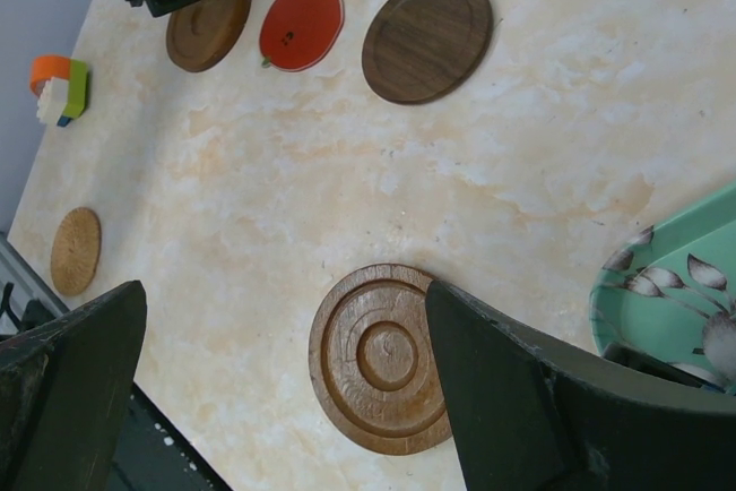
If the teal floral tray at (686, 284) gets towed away from the middle of the image, which side goes last, left or right?
left
Would tapping the teal floral tray at (686, 284) from the right move it closer to the middle of the image?
yes
